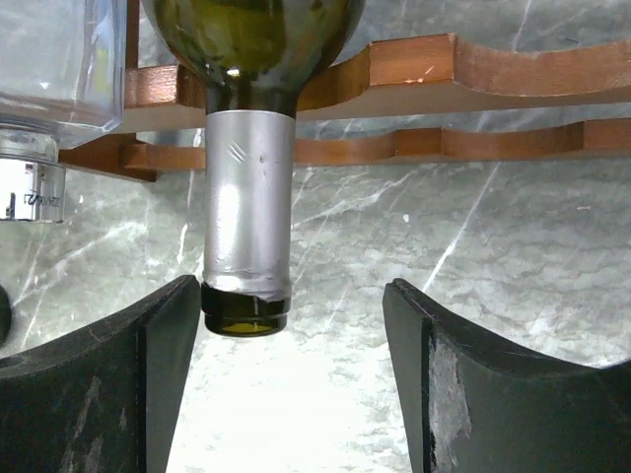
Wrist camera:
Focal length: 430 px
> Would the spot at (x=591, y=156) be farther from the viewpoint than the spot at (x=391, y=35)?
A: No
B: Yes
A
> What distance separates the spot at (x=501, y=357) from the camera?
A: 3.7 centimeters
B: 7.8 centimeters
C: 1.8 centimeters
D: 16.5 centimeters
B
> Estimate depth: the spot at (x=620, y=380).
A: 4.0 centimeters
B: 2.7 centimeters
A
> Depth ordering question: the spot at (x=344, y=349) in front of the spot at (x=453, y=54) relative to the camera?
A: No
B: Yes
A
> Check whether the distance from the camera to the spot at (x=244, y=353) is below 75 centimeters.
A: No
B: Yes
B
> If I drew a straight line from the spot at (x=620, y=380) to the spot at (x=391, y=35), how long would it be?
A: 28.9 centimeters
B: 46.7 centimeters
A
